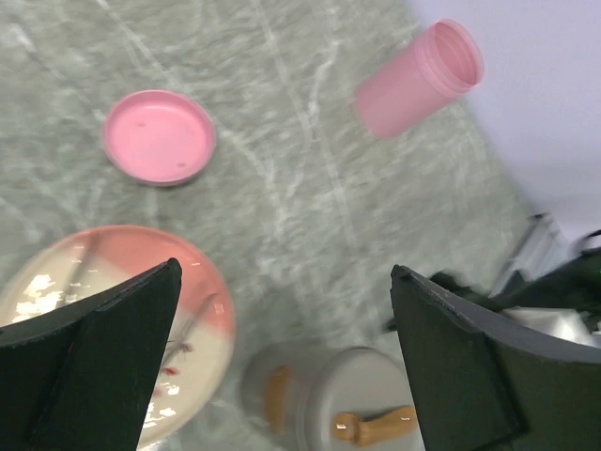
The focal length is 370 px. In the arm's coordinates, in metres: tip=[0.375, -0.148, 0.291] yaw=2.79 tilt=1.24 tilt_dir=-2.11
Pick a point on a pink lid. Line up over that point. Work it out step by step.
Pink lid: pixel (160, 133)
Spot straight below the gripper: (168, 313)
Gap right in the image ≈ -0.035 m
Gap up in the image ≈ 0.196 m
Image right, in the arm's axes = (cos(yaw), sin(yaw)) = (cos(2.79), sin(2.79)) = (-0.939, 0.344)
Image up, in the arm's axes = (-sin(yaw), cos(yaw)) = (-0.344, -0.939)
Move = gap right × image right + gap up × image up = -0.035 × (-0.939, 0.344) + 0.196 × (-0.344, -0.939) = (-0.035, -0.196) m
Target = tip + move = (0.375, -0.148) + (-0.035, -0.196) = (0.340, -0.344) m
Length of the move = √((-0.035)² + (-0.196)²) = 0.199 m
Lined up to begin with (within 0.02 m)? 0.199 ≥ 0.02, so no
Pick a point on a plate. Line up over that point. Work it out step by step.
Plate: pixel (92, 260)
Spot straight below the gripper: (168, 313)
Gap right in the image ≈ -0.078 m
Gap up in the image ≈ 0.045 m
Image right, in the arm's axes = (cos(yaw), sin(yaw)) = (cos(2.79), sin(2.79)) = (-0.939, 0.344)
Image up, in the arm's axes = (-sin(yaw), cos(yaw)) = (-0.344, -0.939)
Move = gap right × image right + gap up × image up = -0.078 × (-0.939, 0.344) + 0.045 × (-0.344, -0.939) = (0.058, -0.069) m
Target = tip + move = (0.375, -0.148) + (0.058, -0.069) = (0.433, -0.217) m
Length of the move = √(0.058² + (-0.069)²) = 0.090 m
Lined up to begin with (within 0.02 m)? 0.090 ≥ 0.02, so no
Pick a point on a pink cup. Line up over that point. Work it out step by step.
Pink cup: pixel (439, 66)
Spot straight below the gripper: (168, 313)
Gap right in the image ≈ 0.269 m
Gap up in the image ≈ 0.310 m
Image right, in the arm's axes = (cos(yaw), sin(yaw)) = (cos(2.79), sin(2.79)) = (-0.939, 0.344)
Image up, in the arm's axes = (-sin(yaw), cos(yaw)) = (-0.344, -0.939)
Move = gap right × image right + gap up × image up = 0.269 × (-0.939, 0.344) + 0.310 × (-0.344, -0.939) = (-0.359, -0.199) m
Target = tip + move = (0.375, -0.148) + (-0.359, -0.199) = (0.016, -0.347) m
Length of the move = √((-0.359)² + (-0.199)²) = 0.410 m
Lined up to begin with (within 0.02 m)? 0.410 ≥ 0.02, so no
